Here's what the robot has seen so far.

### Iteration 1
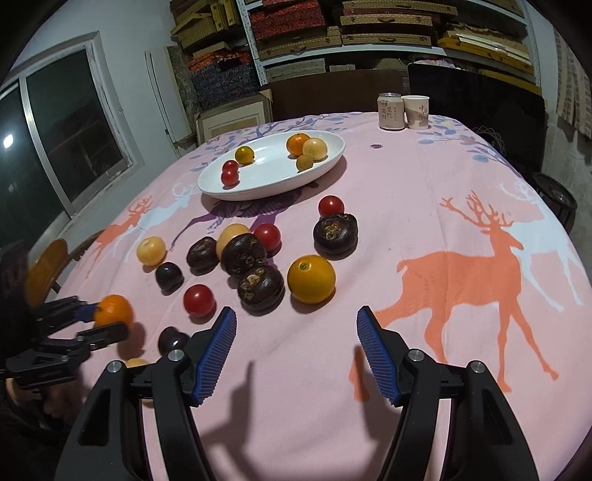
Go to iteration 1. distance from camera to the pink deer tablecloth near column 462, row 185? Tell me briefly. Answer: Estimated at 248 mm.

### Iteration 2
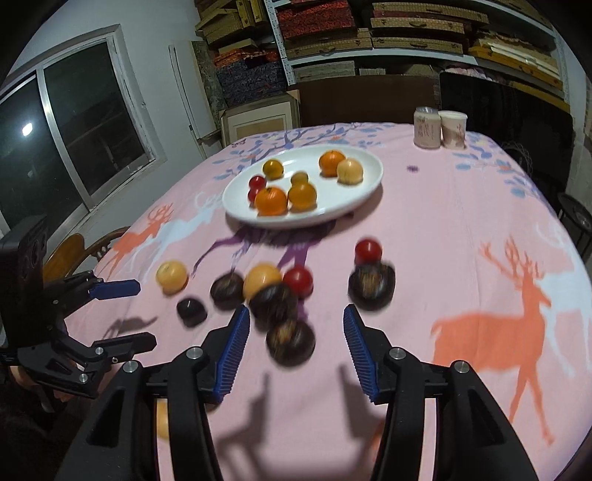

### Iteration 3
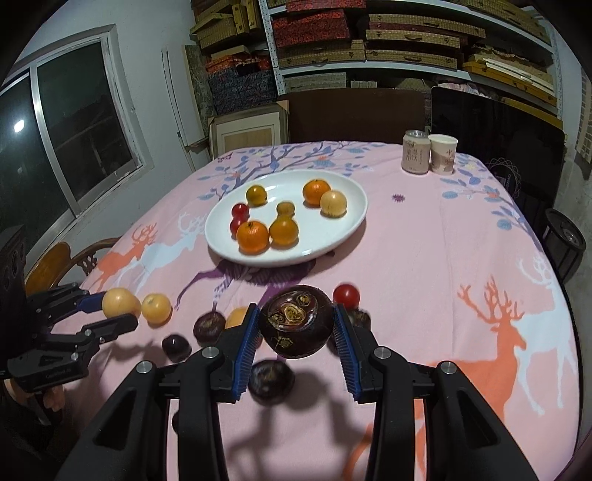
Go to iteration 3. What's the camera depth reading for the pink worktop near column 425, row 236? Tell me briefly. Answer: It's roughly 294 mm from the lens.
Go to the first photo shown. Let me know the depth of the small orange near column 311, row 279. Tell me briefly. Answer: Its depth is about 163 mm.
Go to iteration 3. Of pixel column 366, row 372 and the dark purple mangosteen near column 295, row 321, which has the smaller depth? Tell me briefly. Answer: Pixel column 366, row 372, by the look of it.
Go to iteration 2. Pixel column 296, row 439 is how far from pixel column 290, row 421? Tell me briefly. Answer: Approximately 16 mm.
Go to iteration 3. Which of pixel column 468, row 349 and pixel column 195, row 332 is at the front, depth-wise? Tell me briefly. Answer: I'd say pixel column 468, row 349.
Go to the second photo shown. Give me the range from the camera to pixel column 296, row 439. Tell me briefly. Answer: The camera is 124 mm from pixel column 296, row 439.
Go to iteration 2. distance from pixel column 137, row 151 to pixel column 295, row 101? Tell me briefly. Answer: That's roughly 1086 mm.
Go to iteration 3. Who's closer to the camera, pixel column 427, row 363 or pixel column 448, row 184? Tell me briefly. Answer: Pixel column 427, row 363 sits closer.
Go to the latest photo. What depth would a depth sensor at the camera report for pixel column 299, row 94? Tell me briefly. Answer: Depth: 1168 mm.
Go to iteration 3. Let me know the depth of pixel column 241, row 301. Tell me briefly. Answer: Estimated at 267 mm.
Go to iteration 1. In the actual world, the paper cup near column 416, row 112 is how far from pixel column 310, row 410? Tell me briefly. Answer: It's about 590 mm.
